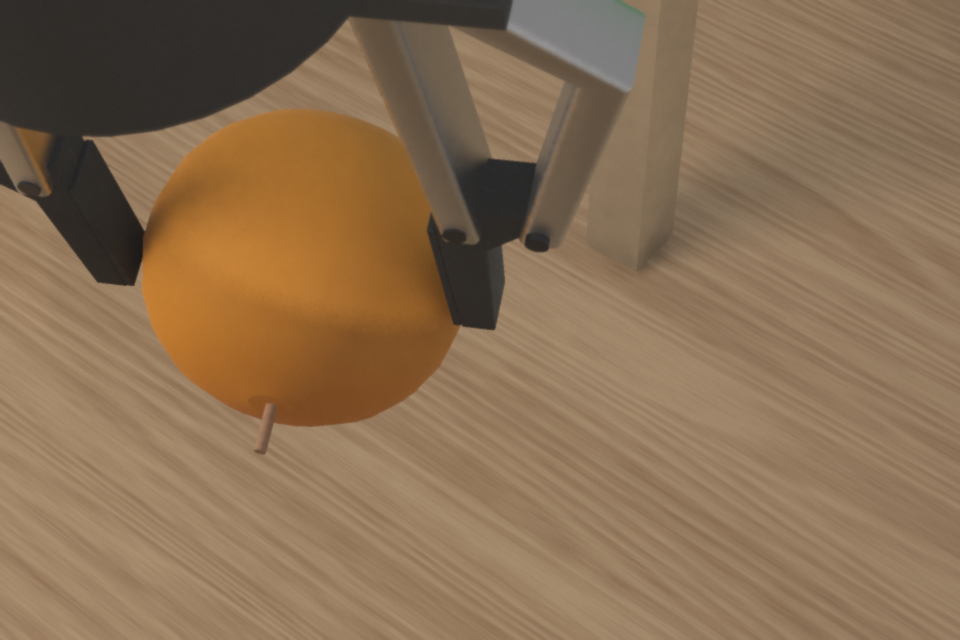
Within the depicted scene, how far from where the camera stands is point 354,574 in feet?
4.85

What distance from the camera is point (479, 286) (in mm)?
338

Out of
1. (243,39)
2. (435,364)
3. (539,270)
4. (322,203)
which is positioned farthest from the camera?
(539,270)

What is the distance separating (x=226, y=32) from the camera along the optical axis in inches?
9.10

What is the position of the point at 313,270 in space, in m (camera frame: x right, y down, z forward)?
(-0.032, -0.009, 0.337)

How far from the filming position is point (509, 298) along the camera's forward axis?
5.496ft

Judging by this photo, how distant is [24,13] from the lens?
8.63 inches

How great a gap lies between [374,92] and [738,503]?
62.3 centimetres

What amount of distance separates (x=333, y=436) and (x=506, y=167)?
127.0 centimetres

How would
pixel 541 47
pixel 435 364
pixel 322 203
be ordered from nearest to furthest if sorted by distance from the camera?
pixel 541 47 < pixel 322 203 < pixel 435 364

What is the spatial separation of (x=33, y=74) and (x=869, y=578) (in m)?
1.32

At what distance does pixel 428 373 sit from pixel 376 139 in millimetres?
50

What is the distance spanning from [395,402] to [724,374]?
127.1 centimetres

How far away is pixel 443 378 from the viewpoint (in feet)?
5.29

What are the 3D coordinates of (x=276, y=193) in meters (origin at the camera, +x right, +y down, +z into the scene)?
(-0.039, -0.024, 0.340)

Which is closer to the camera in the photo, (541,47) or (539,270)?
(541,47)

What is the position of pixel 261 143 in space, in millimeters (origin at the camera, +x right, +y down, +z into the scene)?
(-43, -35, 348)

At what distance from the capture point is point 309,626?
1447 mm

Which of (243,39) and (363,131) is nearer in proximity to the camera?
(243,39)

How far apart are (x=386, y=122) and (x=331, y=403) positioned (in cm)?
149.6

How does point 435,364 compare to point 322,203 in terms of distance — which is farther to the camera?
point 435,364

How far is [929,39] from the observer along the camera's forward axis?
1909 millimetres

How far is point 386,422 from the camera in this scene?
62.27 inches
